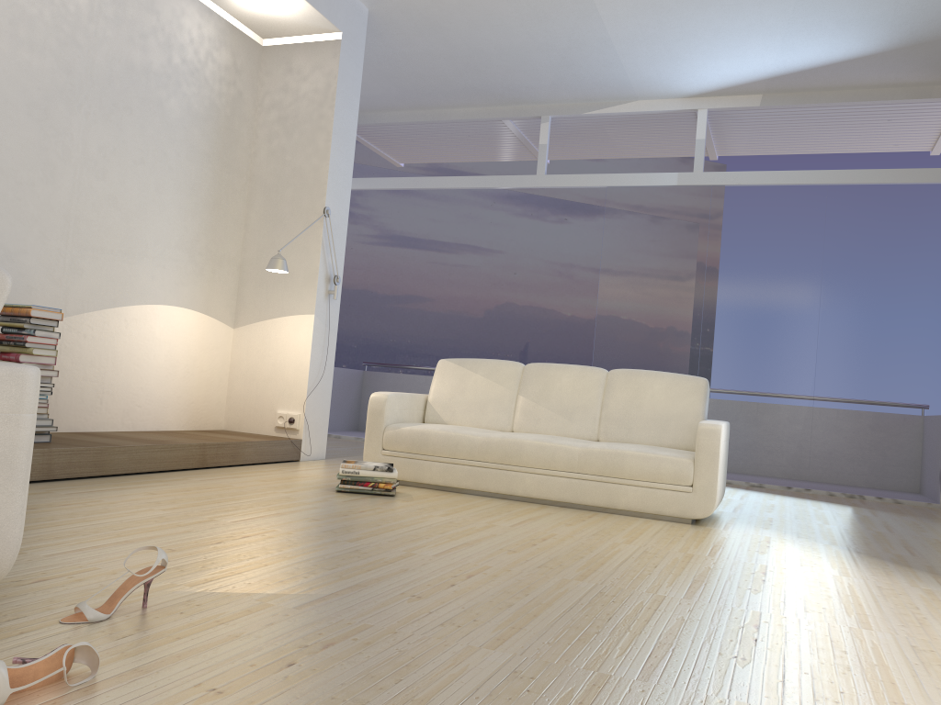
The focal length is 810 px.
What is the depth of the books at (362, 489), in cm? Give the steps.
Edges: (336, 487), (395, 492)
Physical span ≈ 34.0 cm
Apparent span = √((395 - 336)² + (492 - 487)²) = 59 px
Distance from the camera = focal length · physical span / apparent span = 810 · 34.0 / 59 = 466.8 cm
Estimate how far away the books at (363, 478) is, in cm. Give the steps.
Edges: (336, 475), (397, 480)
Physical span ≈ 34.4 cm
Apparent span = √((397 - 336)² + (480 - 475)²) = 61 px
Distance from the camera = focal length · physical span / apparent span = 810 · 34.4 / 61 = 456.8 cm
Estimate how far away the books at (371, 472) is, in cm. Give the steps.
Edges: (338, 469), (398, 472)
Physical span ≈ 33.6 cm
Apparent span = √((398 - 338)² + (472 - 469)²) = 60 px
Distance from the camera = focal length · physical span / apparent span = 810 · 33.6 / 60 = 453.6 cm
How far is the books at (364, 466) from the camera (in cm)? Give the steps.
Edges: (340, 464), (393, 468)
Physical span ≈ 30.1 cm
Apparent span = √((393 - 340)² + (468 - 464)²) = 53 px
Distance from the camera = focal length · physical span / apparent span = 810 · 30.1 / 53 = 460.0 cm
